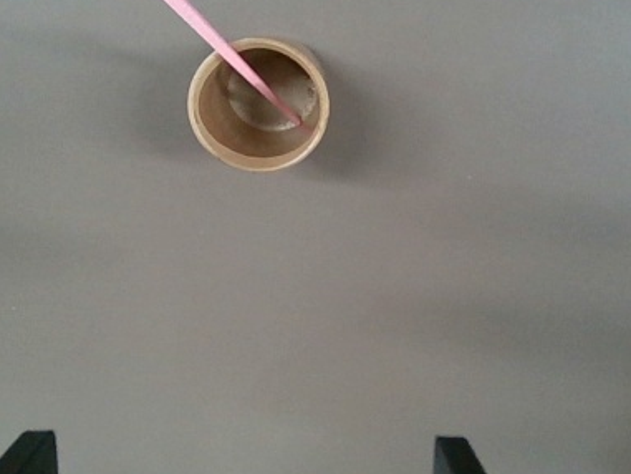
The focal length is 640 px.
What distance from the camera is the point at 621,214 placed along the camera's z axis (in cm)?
51.8

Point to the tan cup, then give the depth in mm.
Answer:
[259, 128], 487 mm

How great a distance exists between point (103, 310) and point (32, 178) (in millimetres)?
129

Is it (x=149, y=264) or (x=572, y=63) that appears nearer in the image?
(x=572, y=63)

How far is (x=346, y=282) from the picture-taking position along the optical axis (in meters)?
0.543

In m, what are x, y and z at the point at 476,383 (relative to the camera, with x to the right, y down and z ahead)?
(0.140, 0.128, 0.570)

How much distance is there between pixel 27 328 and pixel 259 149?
0.297 m

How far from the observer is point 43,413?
23.33 inches

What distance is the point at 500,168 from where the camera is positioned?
1.670 ft

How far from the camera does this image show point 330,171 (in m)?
0.514

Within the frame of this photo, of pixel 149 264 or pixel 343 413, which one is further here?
pixel 343 413

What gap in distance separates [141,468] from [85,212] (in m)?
0.254

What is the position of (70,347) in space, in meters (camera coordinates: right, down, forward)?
(-0.220, 0.099, 0.570)

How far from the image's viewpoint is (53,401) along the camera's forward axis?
1.930 feet

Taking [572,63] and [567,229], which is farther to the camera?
[567,229]

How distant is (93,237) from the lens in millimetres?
537

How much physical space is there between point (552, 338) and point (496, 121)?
0.194 metres

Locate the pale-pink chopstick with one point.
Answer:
(222, 47)

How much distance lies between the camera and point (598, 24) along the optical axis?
1.553ft
